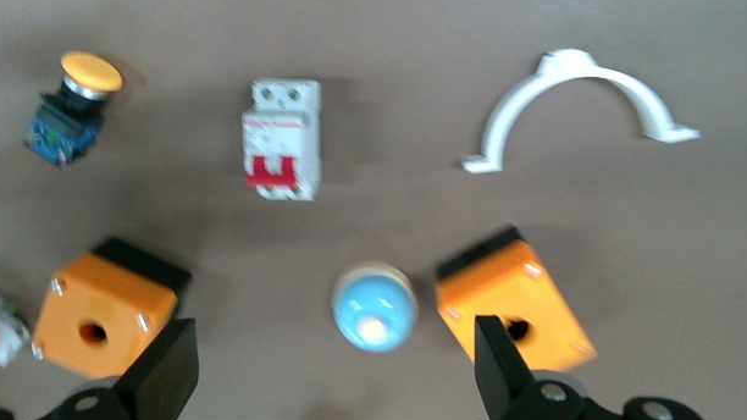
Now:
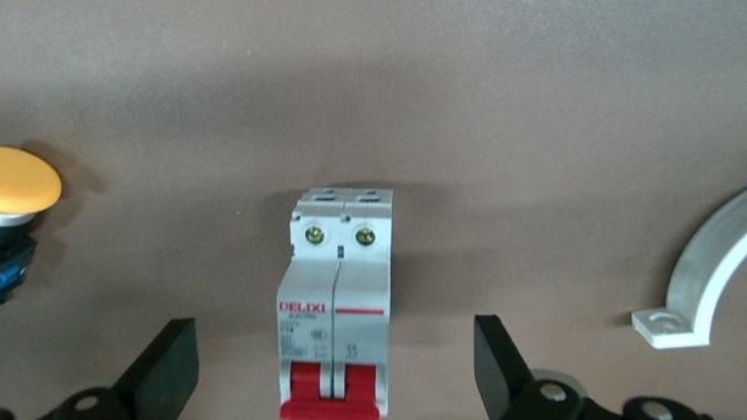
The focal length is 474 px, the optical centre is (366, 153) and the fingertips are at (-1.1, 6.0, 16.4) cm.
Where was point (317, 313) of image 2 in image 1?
[266, 126]
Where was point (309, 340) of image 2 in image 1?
[261, 142]
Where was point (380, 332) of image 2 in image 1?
[300, 137]
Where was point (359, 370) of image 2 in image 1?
[289, 159]
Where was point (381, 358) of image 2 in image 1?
[300, 153]
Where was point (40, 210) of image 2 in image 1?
[112, 91]
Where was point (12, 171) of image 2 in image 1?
[96, 66]
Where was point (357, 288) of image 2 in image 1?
[287, 116]
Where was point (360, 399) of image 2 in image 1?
[290, 173]
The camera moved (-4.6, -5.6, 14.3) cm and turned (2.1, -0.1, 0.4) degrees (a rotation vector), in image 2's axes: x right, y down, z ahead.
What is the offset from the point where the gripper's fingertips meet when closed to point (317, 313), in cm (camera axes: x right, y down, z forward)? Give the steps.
Same point in image 1: (266, 126)
Lens distortion: small
Without the rotation = (266, 126) rotated by (-2.1, 0.1, -0.4) degrees = (267, 144)
Disparity in y = 144 - 313 = -169 px
Pixels from centre = 144 - 153 = -9 px
Depth = (focal length · move down - pixels from centre · move ahead) / disparity = (474 · (-5.6) - (-9) · 14.3) / (-169) = (-2654.4 - (-128.7)) / (-169) = -2525.7 / (-169) = 14.9 cm
Right of the camera = (x - centre x) · depth / focal length = (317 - 366) · 14.9 / 474 = -1.5 cm
Down from the camera = (y - centre y) · depth / focal length = (313 - 153) · 14.9 / 474 = 5.0 cm
From the fingertips = (right, down, depth) - fingertips = (-1.5, 5.0, 14.9) - (-1.1, 6.0, 16.4) = (-0.4, -1.0, -1.5) cm
Between the fingers? maybe
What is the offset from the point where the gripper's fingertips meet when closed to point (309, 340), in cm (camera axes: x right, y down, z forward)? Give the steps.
Same point in image 1: (261, 142)
Lens distortion: small
Without the rotation = (261, 142) rotated by (-2.1, 0.1, -0.4) degrees = (262, 160)
Disparity in y = 160 - 340 = -180 px
Pixels from centre = 160 - 153 = 7 px
Depth = (focal length · move down - pixels from centre · move ahead) / disparity = (474 · (-5.6) - 7 · 14.3) / (-180) = (-2654.4 - 100.1) / (-180) = -2754.5 / (-180) = 15.3 cm
Right of the camera = (x - centre x) · depth / focal length = (309 - 366) · 15.3 / 474 = -1.8 cm
Down from the camera = (y - centre y) · depth / focal length = (340 - 153) · 15.3 / 474 = 6.0 cm
From the fingertips = (right, down, depth) - fingertips = (-1.8, 6.0, 15.3) - (-1.1, 6.0, 16.4) = (-0.7, 0.0, -1.1) cm
Between the fingers? yes
